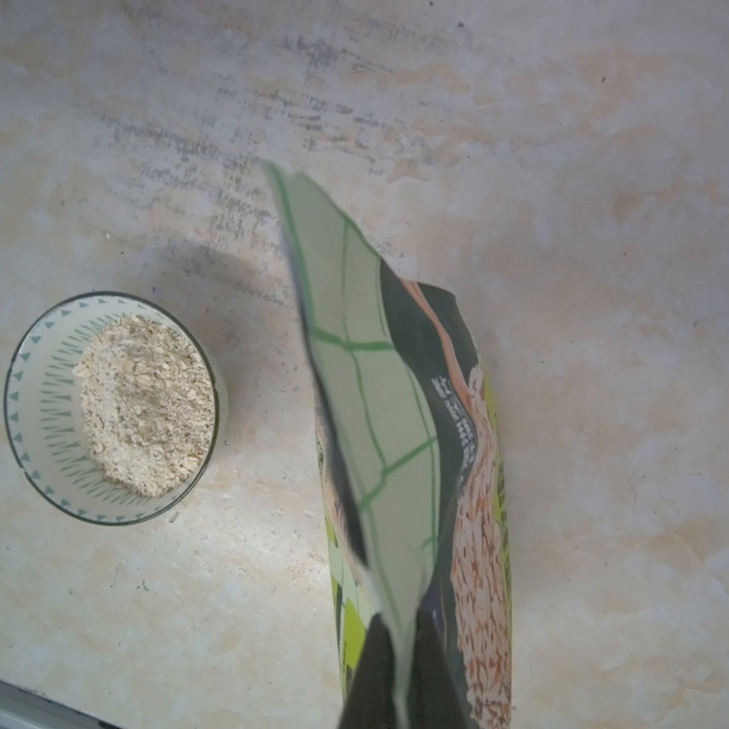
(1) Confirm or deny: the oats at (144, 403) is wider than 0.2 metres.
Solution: no
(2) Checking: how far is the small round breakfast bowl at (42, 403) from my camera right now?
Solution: The small round breakfast bowl at (42, 403) sits about 22 centimetres away.
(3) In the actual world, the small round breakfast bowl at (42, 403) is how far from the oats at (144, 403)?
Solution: Looks like 5 centimetres.
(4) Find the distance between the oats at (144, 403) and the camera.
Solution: 23 centimetres, roughly.
